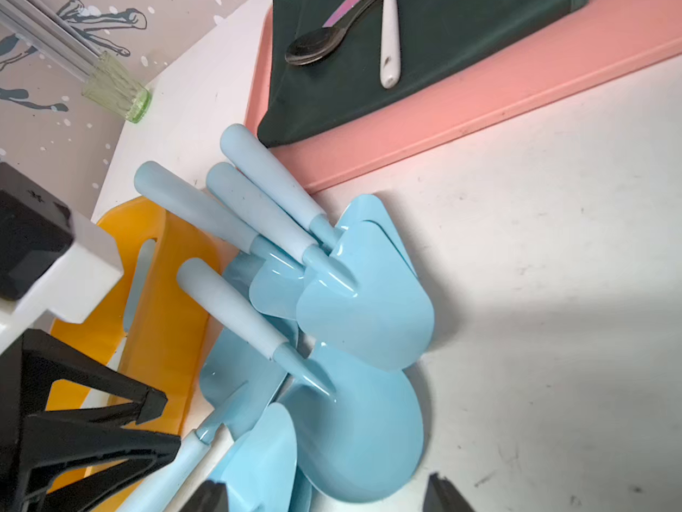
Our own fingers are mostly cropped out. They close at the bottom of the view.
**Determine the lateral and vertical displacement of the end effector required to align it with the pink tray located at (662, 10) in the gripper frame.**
right by 15.8 cm, up by 12.0 cm

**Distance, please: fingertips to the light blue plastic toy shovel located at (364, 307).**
approximately 12.1 cm

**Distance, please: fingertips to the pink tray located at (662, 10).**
approximately 24.7 cm

